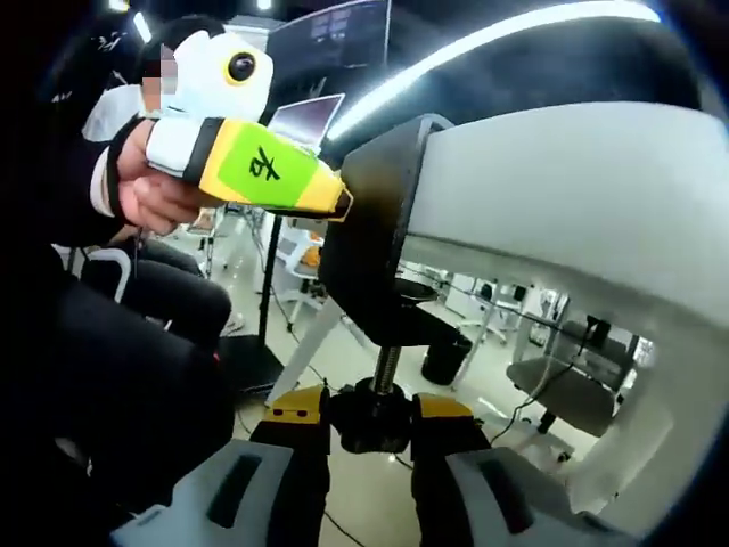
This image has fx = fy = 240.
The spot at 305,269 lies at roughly 56.5 in from the camera.
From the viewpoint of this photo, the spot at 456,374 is 51.7 in away.
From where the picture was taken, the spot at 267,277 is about 34.7 in away.
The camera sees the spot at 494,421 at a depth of 38.5 in.
